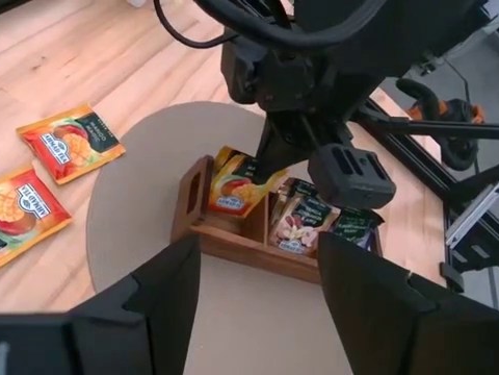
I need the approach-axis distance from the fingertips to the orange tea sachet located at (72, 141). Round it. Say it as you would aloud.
twenty-two centimetres

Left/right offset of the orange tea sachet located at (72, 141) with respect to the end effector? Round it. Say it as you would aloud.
left sixteen centimetres

